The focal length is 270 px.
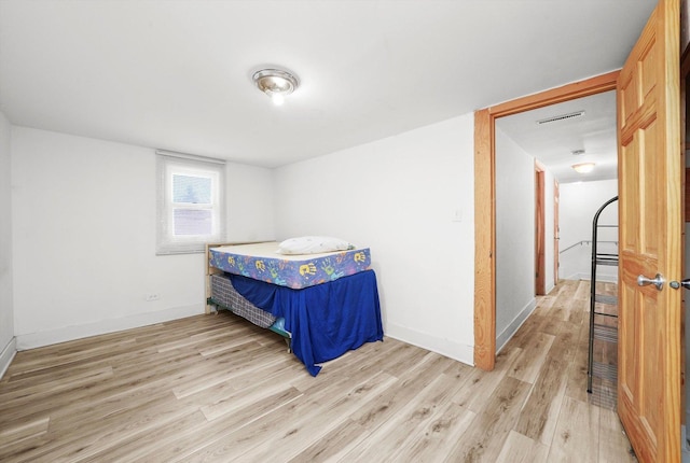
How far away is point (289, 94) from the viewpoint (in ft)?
6.73

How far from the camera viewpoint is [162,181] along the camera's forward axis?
3562 millimetres

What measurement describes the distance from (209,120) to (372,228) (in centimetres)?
202

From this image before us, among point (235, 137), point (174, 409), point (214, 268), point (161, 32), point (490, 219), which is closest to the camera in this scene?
point (161, 32)

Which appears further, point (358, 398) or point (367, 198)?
point (367, 198)

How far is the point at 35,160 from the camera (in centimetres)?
280

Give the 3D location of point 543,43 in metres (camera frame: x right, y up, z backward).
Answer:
(1.10, 1.04, -1.51)

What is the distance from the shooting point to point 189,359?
2.56m

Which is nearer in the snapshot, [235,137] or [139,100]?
[139,100]

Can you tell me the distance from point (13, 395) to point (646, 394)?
3935 mm

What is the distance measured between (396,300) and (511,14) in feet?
8.27

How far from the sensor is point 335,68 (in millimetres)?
1750

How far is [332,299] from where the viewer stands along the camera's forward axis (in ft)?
8.61

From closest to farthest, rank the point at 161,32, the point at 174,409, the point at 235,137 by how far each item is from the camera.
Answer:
the point at 161,32 → the point at 174,409 → the point at 235,137

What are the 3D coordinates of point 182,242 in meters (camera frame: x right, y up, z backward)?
(-2.23, -0.16, -3.76)

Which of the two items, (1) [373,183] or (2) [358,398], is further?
(1) [373,183]

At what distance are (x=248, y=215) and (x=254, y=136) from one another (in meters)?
1.74

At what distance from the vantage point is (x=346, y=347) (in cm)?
269

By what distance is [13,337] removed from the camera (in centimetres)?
264

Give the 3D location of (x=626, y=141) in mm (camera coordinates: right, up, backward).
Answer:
(1613, 515, -1568)

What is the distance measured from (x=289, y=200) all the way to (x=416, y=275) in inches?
98.8

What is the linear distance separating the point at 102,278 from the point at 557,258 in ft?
25.9

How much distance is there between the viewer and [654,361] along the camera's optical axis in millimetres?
1206
